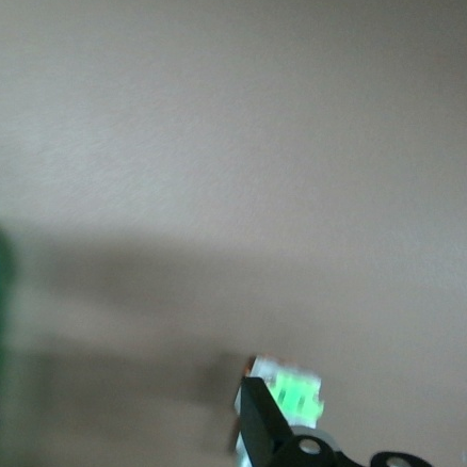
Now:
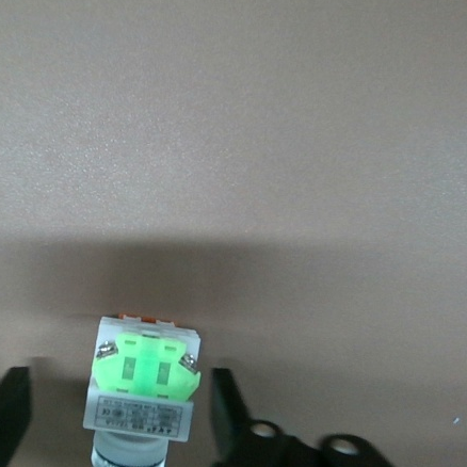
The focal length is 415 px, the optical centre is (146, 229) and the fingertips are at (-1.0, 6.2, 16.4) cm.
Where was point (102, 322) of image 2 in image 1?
[258, 360]
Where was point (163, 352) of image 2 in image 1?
[303, 388]
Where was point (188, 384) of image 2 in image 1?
[315, 412]
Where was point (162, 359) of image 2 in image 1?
[302, 393]
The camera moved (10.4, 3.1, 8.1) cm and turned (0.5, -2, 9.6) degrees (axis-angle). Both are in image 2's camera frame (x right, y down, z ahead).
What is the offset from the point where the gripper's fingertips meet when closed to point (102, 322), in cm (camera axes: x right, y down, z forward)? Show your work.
Same point in image 1: (258, 360)
Lens distortion: small
With the camera's turn undone = (258, 360) rotated by (-0.5, 2, -9.6) degrees = (295, 343)
Disparity in x = 295 - 102 = 193 px
Pixels from centre = 295 - 146 = 149 px
Depth = (focal length * move right - pixels from centre * move ahead) / disparity = (415 * 10.4 - 149 * 8.1) / 193 = (4316 - 1206.9) / 193 = 3109.1 / 193 = 16.1 cm
Right of the camera = (x - centre x) * depth / focal length = (102 - 146) * 16.1 / 415 = -1.7 cm
Down from the camera = (y - centre y) * depth / focal length = (322 - 229) * 16.1 / 415 = 3.6 cm
Offset = (right, down, depth) - fingertips = (-1.7, 3.6, 16.1) - (-1.0, 6.2, 16.4) = (-0.7, -2.6, -0.3) cm
Between the fingers? no
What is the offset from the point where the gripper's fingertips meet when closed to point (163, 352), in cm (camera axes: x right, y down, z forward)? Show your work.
Same point in image 1: (303, 388)
Lens distortion: small
With the camera's turn undone = (303, 388) rotated by (-0.5, 2, -9.6) degrees = (345, 364)
Disparity in x = 345 - 163 = 182 px
Pixels from centre = 345 - 146 = 199 px
Depth = (focal length * move right - pixels from centre * move ahead) / disparity = (415 * 10.4 - 199 * 8.1) / 182 = (4316 - 1611.9) / 182 = 2704.1 / 182 = 14.9 cm
Right of the camera = (x - centre x) * depth / focal length = (163 - 146) * 14.9 / 415 = 0.6 cm
Down from the camera = (y - centre y) * depth / focal length = (352 - 229) * 14.9 / 415 = 4.4 cm
Offset = (right, down, depth) - fingertips = (0.6, 4.4, 14.9) - (-1.0, 6.2, 16.4) = (1.6, -1.8, -1.5) cm
Between the fingers? no
